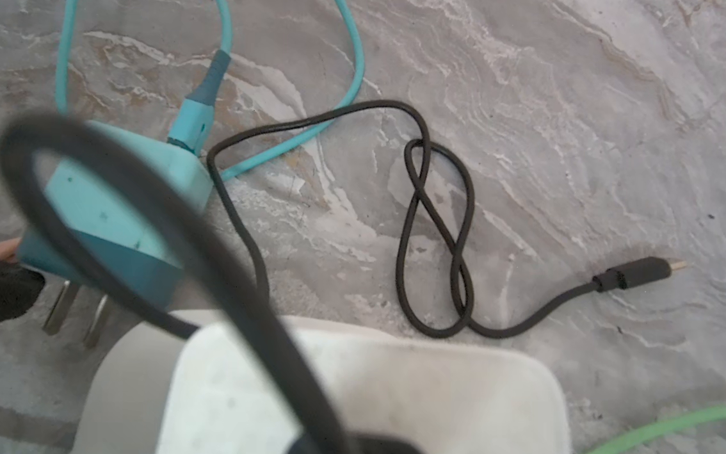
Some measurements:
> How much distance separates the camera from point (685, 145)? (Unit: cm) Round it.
The camera is 17 cm from point (685, 145).
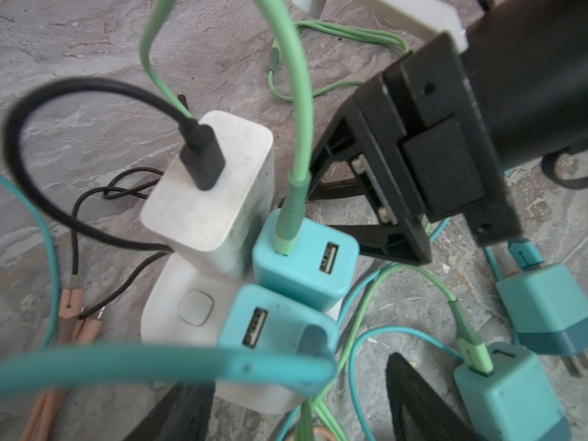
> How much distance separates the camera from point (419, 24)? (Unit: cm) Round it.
The camera is 8 cm from point (419, 24).
